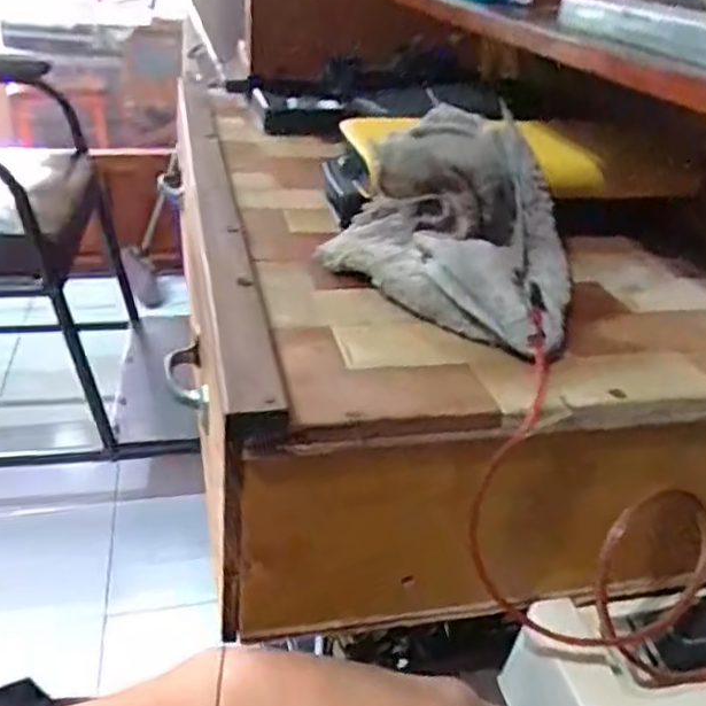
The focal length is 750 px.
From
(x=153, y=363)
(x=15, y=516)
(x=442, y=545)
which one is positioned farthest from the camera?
(x=153, y=363)

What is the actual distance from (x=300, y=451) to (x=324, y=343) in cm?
6.6

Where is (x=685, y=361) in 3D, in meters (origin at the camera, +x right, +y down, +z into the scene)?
(0.147, 0.004, 0.328)

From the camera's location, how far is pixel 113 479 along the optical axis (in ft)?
5.139

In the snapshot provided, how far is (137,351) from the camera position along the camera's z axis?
1802 millimetres

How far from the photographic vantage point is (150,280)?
2.452m

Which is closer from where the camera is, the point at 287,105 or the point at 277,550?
the point at 277,550

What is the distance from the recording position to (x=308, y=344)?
32.2 cm

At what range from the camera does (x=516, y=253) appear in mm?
380

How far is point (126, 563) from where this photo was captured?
1.580 m

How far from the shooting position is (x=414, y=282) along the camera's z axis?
34.4 centimetres

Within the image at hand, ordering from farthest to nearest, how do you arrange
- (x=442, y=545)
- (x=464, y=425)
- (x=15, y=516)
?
(x=15, y=516), (x=442, y=545), (x=464, y=425)

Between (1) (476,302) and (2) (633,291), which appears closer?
(1) (476,302)

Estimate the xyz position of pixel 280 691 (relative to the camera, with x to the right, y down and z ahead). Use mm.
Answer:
(-24, 112, 254)

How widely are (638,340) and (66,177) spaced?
1.535m

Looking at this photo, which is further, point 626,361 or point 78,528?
point 78,528

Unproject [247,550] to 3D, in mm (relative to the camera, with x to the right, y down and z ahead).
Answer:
(-41, 78, 300)

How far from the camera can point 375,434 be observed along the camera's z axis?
278mm

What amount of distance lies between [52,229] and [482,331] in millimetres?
1179

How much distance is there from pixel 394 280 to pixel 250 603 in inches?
6.04

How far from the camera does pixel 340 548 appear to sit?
0.311m

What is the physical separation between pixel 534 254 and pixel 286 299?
0.434 ft

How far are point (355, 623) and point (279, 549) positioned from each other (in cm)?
5.3
